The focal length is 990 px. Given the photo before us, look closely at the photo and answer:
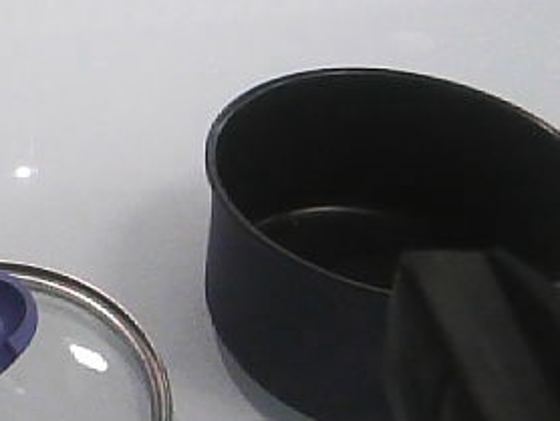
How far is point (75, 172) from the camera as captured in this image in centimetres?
56.2

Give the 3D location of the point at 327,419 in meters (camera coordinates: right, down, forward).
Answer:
(0.018, 0.086, 0.436)

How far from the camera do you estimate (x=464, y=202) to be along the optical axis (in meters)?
0.525

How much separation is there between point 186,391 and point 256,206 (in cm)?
11.6

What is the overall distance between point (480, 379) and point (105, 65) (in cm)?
59.7

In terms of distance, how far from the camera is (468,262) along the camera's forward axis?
10.8 cm

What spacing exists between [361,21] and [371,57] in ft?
0.186

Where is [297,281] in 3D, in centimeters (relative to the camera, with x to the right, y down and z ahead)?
(0.6, 2.7, 39.2)

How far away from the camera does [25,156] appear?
1.866 ft

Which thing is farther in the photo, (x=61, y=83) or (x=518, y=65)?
(x=518, y=65)

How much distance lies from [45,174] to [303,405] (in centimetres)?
21.1

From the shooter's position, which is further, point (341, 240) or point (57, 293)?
point (341, 240)

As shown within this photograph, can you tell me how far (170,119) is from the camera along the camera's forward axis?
61.8 cm

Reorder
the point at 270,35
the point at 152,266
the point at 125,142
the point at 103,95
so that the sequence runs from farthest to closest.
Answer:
the point at 270,35, the point at 103,95, the point at 125,142, the point at 152,266

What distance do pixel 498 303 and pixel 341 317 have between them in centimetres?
29.2

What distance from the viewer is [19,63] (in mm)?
654

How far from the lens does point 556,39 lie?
2.524 ft

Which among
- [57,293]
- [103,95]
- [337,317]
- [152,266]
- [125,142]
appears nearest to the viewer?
[337,317]

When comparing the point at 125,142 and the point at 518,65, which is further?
the point at 518,65

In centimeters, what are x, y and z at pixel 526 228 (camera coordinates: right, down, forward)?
(11.4, 0.7, 49.5)

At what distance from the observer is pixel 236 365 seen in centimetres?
46.3

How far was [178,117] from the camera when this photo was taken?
621 millimetres

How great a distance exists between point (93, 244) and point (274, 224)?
0.096 m
